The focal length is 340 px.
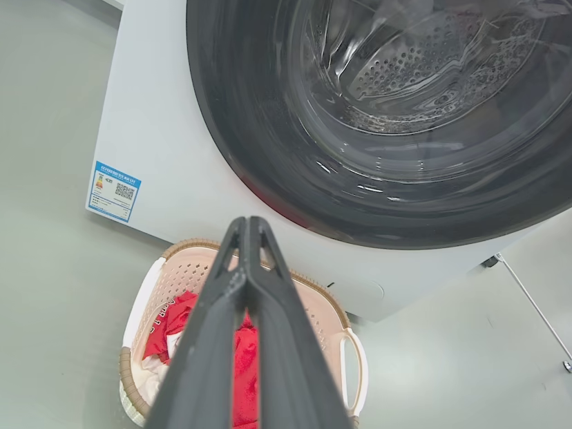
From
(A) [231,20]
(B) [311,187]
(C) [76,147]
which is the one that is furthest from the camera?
(C) [76,147]

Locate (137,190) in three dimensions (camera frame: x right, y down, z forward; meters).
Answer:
(-0.225, -0.037, 0.493)

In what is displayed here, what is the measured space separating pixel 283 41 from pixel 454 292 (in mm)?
972

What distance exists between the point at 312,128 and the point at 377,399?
0.55m

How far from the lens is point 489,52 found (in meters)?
0.38

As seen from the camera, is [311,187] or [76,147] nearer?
[311,187]

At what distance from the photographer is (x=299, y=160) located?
0.42 meters

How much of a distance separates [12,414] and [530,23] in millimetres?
683

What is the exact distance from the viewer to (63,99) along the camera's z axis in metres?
0.67

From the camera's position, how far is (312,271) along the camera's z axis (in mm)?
606

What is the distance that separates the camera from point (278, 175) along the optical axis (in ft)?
1.40

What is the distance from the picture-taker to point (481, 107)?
0.42 metres

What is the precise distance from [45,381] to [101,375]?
0.223ft

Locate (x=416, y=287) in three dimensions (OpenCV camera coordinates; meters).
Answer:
(0.229, 0.128, 0.626)

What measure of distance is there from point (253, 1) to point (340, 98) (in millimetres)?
153

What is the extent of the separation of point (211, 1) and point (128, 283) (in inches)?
16.71

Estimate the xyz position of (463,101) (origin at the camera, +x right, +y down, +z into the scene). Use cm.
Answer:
(20.7, -13.3, 42.1)

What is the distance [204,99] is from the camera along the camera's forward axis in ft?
1.19

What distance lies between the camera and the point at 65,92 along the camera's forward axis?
2.263 ft

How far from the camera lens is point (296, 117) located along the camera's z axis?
40.0 cm

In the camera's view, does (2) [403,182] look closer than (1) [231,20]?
No

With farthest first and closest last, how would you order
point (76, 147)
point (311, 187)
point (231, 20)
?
point (76, 147), point (311, 187), point (231, 20)
